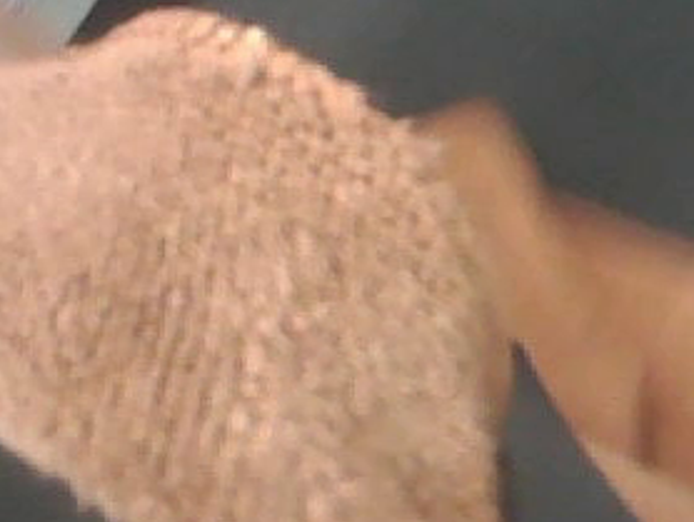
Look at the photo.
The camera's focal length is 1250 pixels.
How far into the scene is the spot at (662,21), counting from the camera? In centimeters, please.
Somewhere near 52.0 cm.
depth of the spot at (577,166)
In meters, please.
I'd estimate 0.496 m.
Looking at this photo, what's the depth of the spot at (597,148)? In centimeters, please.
The camera is 49.7 cm from the spot at (597,148).
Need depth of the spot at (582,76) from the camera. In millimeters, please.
It's 517 mm away.
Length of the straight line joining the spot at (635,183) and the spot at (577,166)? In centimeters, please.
I get 2.4 cm.
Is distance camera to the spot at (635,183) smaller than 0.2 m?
No.
